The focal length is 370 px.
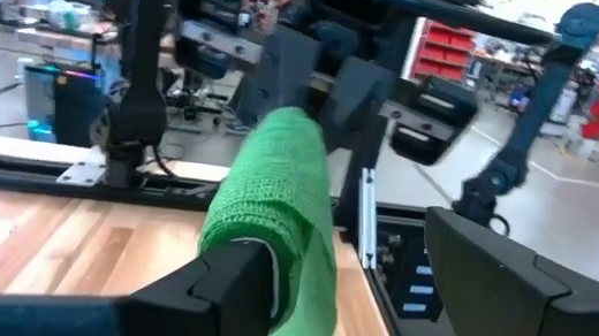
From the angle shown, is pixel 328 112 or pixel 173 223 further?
pixel 173 223

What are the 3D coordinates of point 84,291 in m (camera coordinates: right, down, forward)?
(-0.230, 0.133, 0.411)

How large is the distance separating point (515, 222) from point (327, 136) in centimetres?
298.6

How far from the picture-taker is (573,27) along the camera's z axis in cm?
50.5

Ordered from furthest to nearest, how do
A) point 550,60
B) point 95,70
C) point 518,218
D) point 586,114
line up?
point 586,114, point 518,218, point 95,70, point 550,60

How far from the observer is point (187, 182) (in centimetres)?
62.0

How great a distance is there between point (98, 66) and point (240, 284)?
2.284 m

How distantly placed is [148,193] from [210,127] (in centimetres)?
272.7

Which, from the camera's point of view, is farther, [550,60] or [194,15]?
[550,60]

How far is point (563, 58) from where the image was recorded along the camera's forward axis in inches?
20.50

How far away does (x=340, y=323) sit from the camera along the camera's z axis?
43.0cm

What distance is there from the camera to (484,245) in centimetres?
7.7

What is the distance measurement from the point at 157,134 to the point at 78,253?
7.51 inches

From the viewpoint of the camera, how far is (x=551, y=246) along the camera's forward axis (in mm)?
2457

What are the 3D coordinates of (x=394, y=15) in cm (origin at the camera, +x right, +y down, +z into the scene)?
(4.9, -7.8, 18.7)

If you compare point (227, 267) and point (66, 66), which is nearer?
point (227, 267)

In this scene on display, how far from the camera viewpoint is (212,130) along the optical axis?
316.5 centimetres

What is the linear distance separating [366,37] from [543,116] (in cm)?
50.3

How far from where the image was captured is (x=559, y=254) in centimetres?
237.7

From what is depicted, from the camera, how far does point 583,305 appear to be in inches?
2.07

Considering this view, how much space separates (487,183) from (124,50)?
0.606m

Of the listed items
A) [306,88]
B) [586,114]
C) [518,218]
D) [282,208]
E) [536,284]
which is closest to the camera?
[536,284]

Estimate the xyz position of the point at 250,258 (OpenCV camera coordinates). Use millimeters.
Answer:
(-10, 18, 75)
